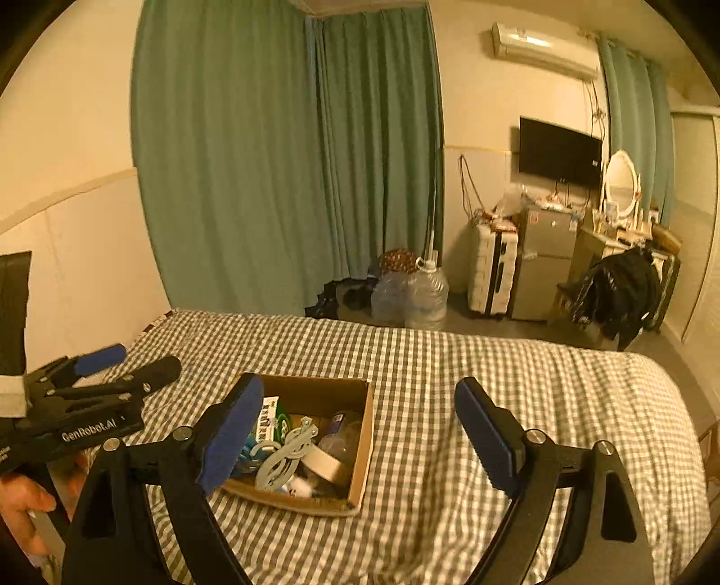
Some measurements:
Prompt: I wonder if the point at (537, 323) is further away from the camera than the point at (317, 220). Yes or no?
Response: No

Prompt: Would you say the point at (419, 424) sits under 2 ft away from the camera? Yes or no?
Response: Yes

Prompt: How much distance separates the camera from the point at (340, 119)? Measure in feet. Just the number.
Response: 6.0

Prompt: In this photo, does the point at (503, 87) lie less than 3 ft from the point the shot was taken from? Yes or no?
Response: No

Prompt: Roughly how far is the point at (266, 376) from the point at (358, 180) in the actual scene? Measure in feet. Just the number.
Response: 6.4

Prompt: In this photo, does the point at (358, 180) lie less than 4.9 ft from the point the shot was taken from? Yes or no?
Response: No

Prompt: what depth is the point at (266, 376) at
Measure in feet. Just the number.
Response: 1.4

